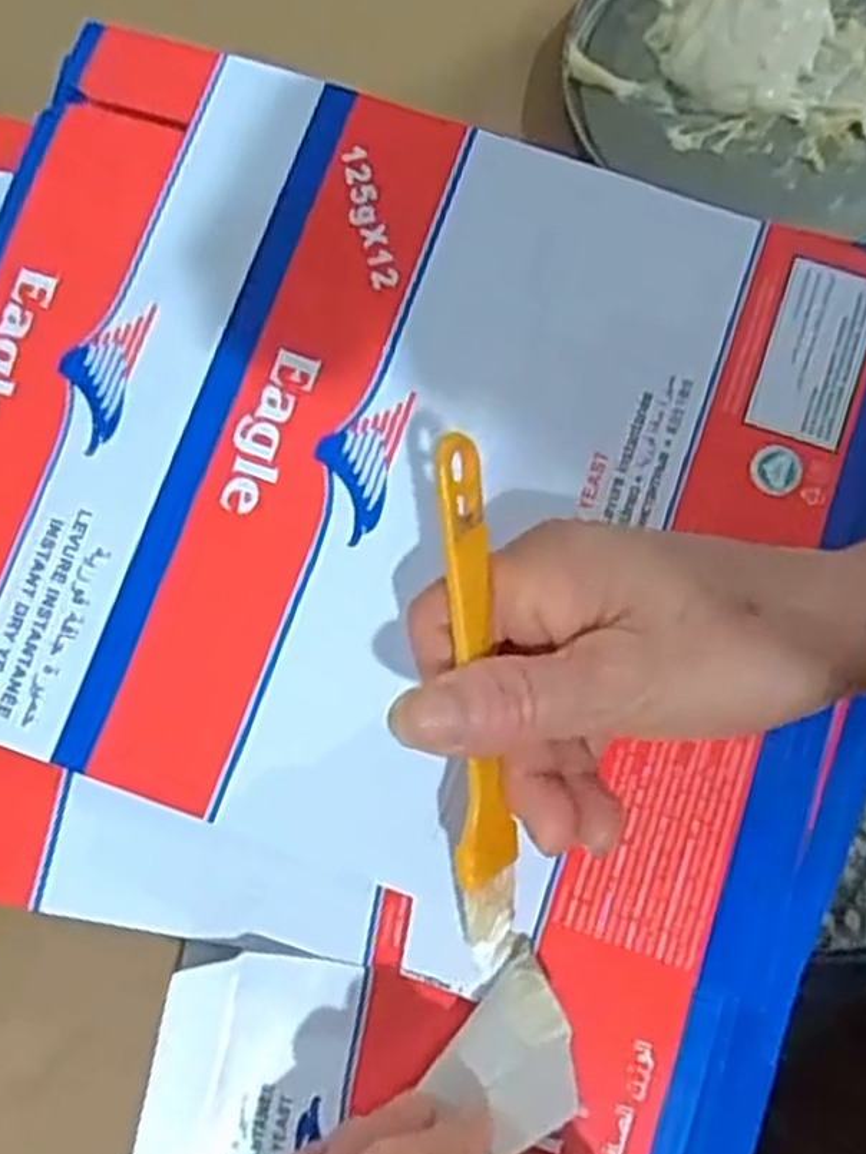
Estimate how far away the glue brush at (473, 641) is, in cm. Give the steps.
Edges: (466, 436), (489, 950)
True span parallel to the image plane ~ 12.9 cm
Span in the image = sqrt((489 - 466)**2 + (950 - 436)**2) = 515 px
Focal length ~ 1090 px
Depth = focal length * true span / span in the image = 1090 * 12.9 / 515 = 27.3 cm
